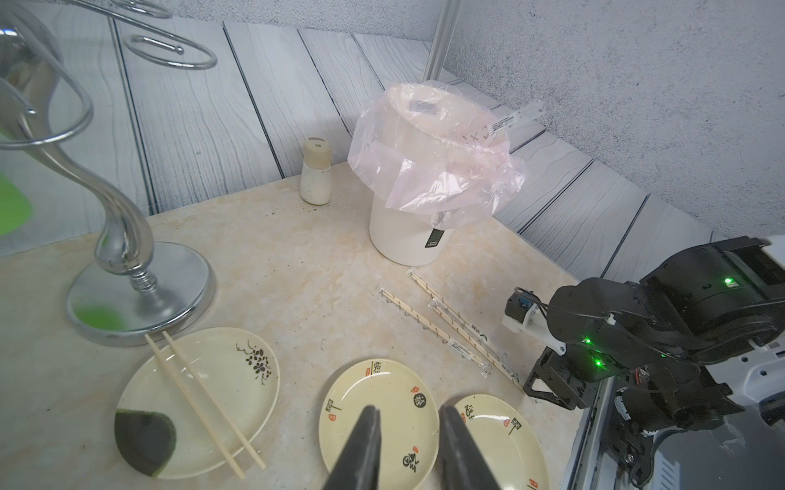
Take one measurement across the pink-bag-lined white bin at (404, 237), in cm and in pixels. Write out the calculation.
True size ≈ 20.9 cm
Opposite edges: (374, 99), (468, 223)
Size in the image = √((468 - 374)² + (223 - 99)²) = 156 px
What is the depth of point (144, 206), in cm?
43.6
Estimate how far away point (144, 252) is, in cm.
31.3
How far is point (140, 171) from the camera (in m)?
0.408
